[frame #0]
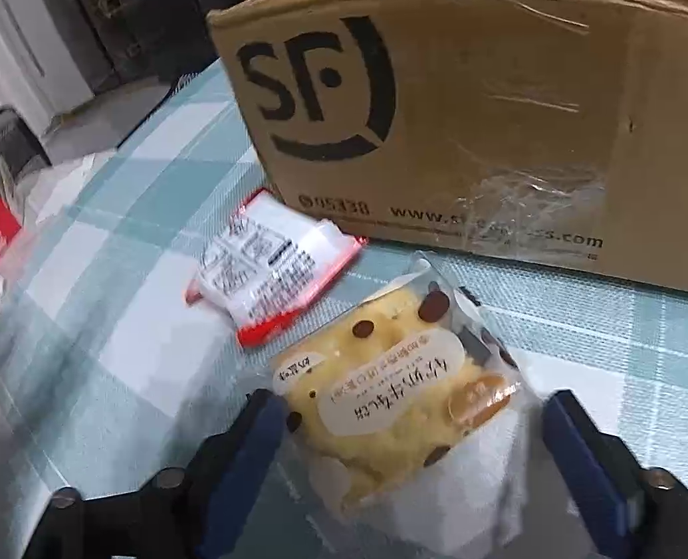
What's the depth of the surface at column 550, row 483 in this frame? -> around 0.095 m
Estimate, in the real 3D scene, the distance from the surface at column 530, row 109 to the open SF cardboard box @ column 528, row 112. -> around 0.001 m
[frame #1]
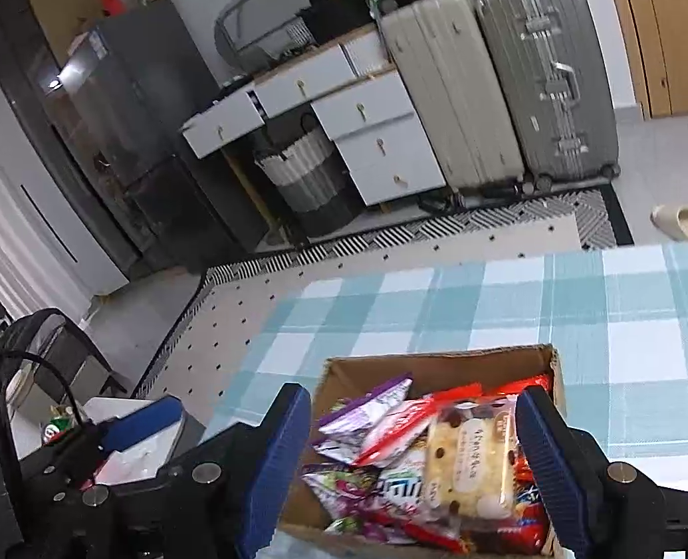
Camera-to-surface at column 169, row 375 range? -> around 1.668 m
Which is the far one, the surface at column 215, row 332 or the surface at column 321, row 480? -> the surface at column 215, row 332
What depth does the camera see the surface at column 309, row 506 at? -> around 0.300 m
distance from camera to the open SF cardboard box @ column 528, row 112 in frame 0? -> around 0.085 m
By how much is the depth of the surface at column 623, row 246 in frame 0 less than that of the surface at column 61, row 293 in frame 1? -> 2.655 m
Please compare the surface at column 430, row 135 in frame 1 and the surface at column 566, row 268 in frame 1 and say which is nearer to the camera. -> the surface at column 566, row 268 in frame 1
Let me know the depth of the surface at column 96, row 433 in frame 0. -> around 0.165 m
